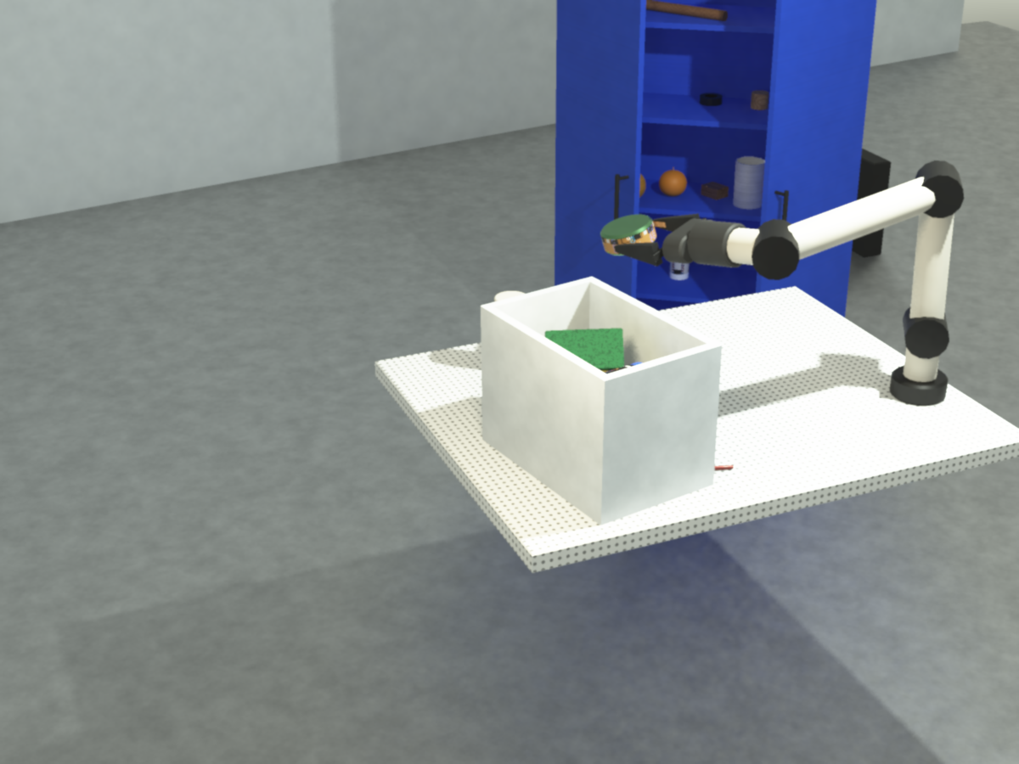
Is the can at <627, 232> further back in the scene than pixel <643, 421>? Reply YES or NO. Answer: YES
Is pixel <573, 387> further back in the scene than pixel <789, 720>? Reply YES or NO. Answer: NO
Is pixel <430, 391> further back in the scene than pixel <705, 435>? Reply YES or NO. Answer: YES
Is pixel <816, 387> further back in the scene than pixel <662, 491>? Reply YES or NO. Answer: YES
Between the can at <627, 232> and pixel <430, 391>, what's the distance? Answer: 0.41 m
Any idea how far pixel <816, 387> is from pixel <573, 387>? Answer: 0.58 m
